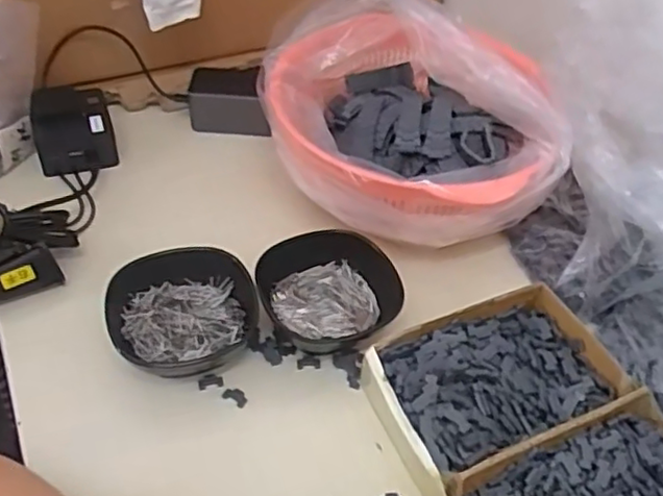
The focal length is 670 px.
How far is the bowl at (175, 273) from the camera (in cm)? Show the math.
Endpoints: (104, 311), (259, 311)
Physical size ≈ 11.9 cm
Size in pixels = 259 - 104 = 155 px
Depth = focal length × physical size / size in pixels = 670 × 11.9 / 155 = 51.4 cm
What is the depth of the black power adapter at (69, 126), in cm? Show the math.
Endpoints: (65, 86), (79, 172)
Physical size ≈ 8.5 cm
Size in pixels = √((79 - 65)² + (172 - 86)²) = 87 px
Depth = focal length × physical size / size in pixels = 670 × 8.5 / 87 = 65.5 cm
